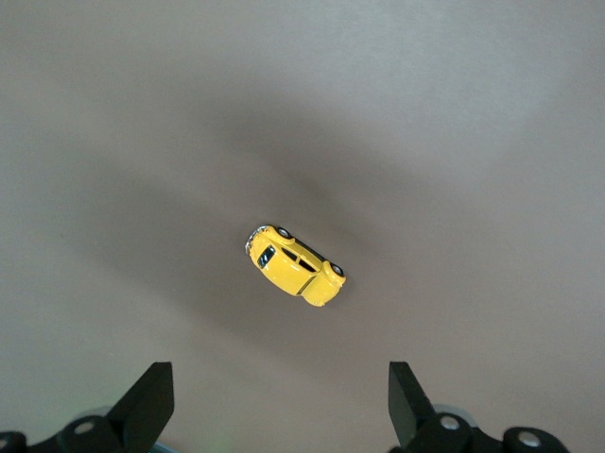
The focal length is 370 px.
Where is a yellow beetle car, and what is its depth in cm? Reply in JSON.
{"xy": [297, 269], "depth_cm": 36.1}
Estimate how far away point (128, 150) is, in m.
0.370
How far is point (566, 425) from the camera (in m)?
0.445
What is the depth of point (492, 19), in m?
0.293
